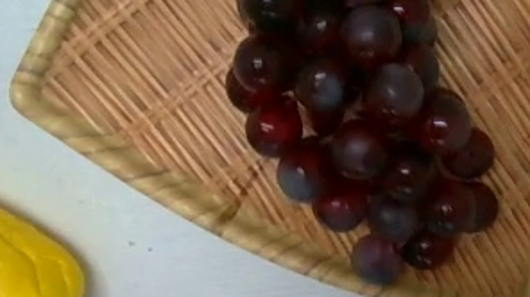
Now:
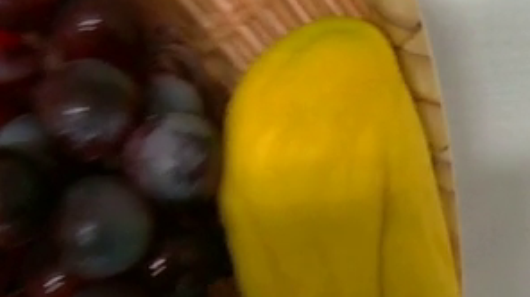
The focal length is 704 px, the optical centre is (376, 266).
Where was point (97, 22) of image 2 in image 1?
out of view
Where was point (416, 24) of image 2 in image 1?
out of view
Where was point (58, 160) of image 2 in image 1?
out of view
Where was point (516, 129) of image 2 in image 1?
out of view
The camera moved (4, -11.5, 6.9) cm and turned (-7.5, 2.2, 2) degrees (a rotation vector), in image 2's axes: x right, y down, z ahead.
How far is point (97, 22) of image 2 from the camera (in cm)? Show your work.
Same point in image 1: out of view, so can't triangulate
Depth ≈ 14.5 cm
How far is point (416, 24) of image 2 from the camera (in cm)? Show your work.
Same point in image 1: out of view, so can't triangulate
Depth ≈ 15.6 cm
